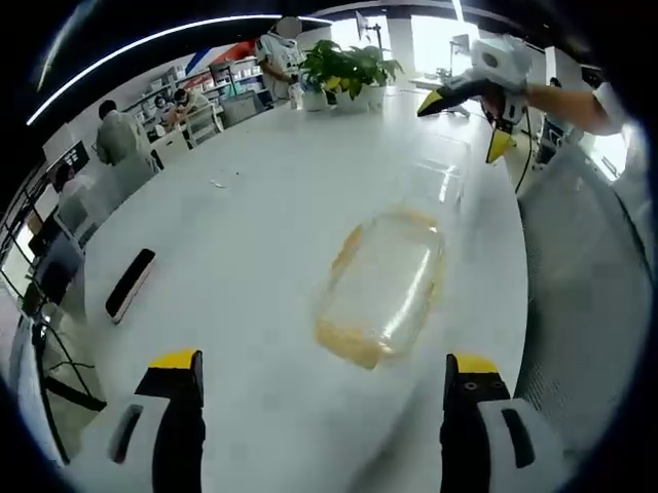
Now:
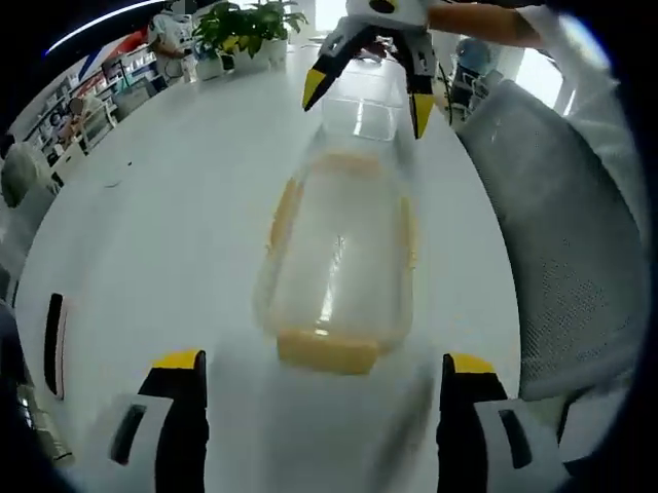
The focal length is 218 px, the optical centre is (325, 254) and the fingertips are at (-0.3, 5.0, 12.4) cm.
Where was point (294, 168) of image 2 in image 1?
[368, 213]
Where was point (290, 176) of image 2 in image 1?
[362, 219]
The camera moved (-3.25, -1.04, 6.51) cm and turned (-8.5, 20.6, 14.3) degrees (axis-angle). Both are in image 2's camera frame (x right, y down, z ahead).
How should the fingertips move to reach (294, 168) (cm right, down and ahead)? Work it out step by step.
Match in image 1: (368, 213)
Lens distortion: too large to triangulate
Estimated depth ≈ 22.3 cm
Right of the camera ≈ -3.4 cm
Down from the camera ≈ -9.3 cm
From the fingertips = (right, down, depth) - fingertips = (-3.4, -9.3, 22.3) - (-0.3, 5.0, 12.4) = (-3.1, -14.3, 9.9) cm
Between the fingers? no
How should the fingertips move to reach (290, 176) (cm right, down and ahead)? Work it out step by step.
Match in image 1: (362, 219)
Lens distortion: too large to triangulate
Estimated depth ≈ 21.7 cm
Right of the camera ≈ -3.7 cm
Down from the camera ≈ -8.2 cm
From the fingertips = (right, down, depth) - fingertips = (-3.7, -8.2, 21.7) - (-0.3, 5.0, 12.4) = (-3.4, -13.2, 9.3) cm
Between the fingers? no
